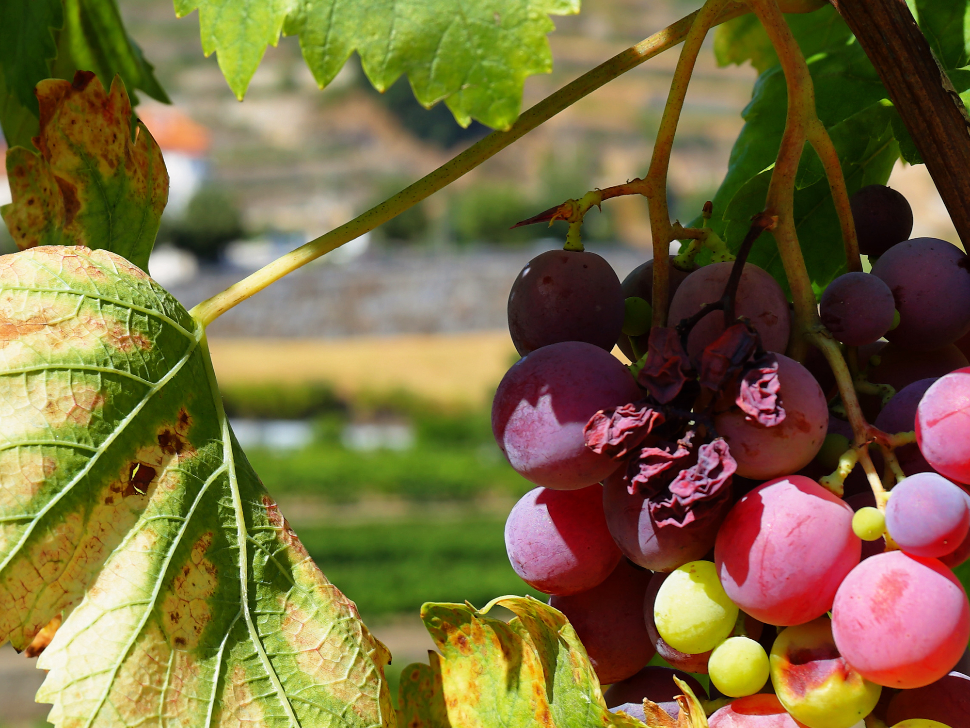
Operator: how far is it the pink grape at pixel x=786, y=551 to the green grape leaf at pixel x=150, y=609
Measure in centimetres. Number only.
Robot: 8.0
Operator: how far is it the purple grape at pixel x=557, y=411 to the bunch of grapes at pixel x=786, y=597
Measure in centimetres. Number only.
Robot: 3.7
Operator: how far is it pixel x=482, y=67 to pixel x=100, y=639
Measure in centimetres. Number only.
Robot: 8.4
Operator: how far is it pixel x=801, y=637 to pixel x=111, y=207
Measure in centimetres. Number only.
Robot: 10.9
